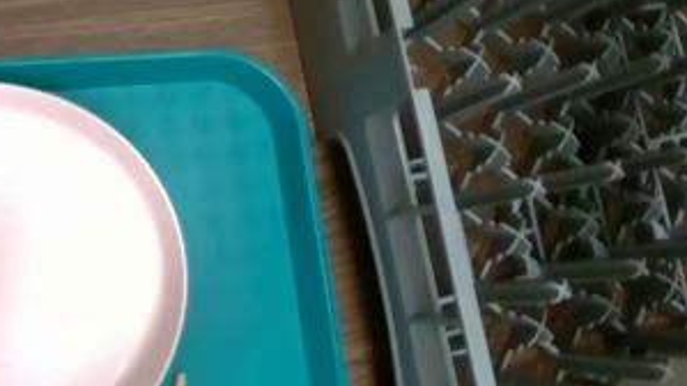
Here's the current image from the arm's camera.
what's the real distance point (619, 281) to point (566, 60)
14.5 cm

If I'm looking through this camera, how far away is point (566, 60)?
48.6 cm

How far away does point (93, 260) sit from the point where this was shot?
36.4 cm

